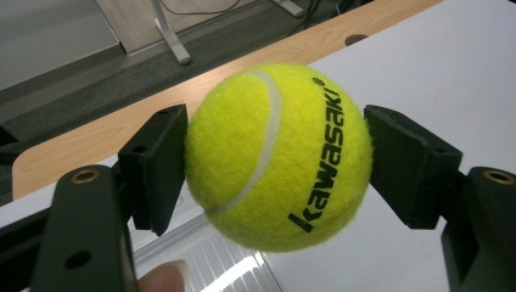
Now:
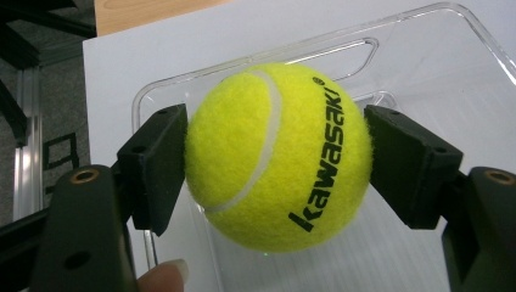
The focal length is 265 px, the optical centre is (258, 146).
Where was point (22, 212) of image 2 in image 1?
out of view
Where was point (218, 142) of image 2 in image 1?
moved
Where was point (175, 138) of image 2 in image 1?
on the gripper
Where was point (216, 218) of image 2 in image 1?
on the gripper
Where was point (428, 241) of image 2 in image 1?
out of view
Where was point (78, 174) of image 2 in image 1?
on the gripper
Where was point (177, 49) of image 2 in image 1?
hidden
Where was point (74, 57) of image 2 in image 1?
hidden
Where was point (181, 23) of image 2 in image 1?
hidden
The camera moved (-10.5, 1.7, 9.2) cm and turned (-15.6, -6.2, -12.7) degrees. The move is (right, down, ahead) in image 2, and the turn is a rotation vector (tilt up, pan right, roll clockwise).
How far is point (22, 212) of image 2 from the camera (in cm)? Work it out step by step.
In image 1: out of view, so can't triangulate
Depth ≈ 88.8 cm
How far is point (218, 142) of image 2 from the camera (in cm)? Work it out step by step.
In image 1: it moved, so can't triangulate
Depth ≈ 8.8 cm
